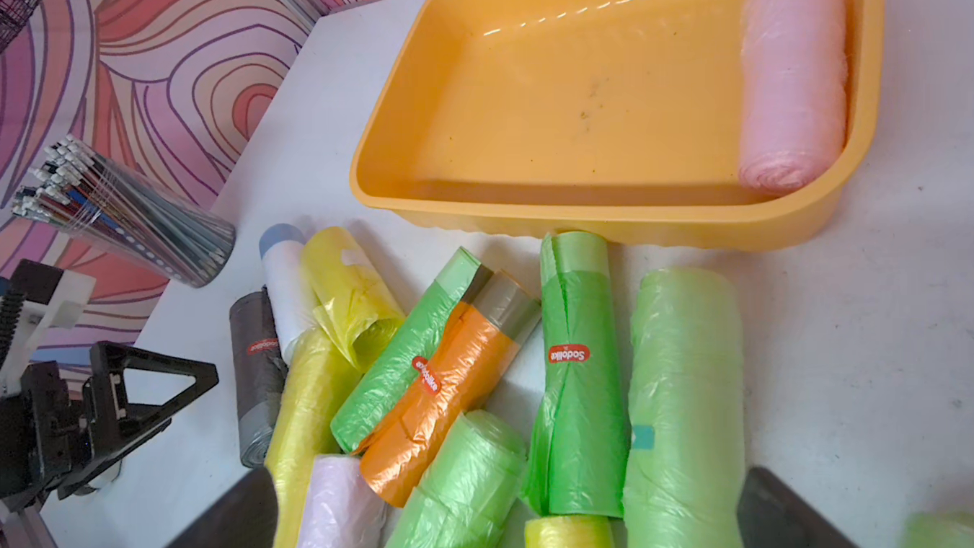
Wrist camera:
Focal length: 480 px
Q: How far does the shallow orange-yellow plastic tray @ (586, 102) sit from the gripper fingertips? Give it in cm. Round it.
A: Around 35cm
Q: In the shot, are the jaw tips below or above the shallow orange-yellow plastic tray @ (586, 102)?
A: Below
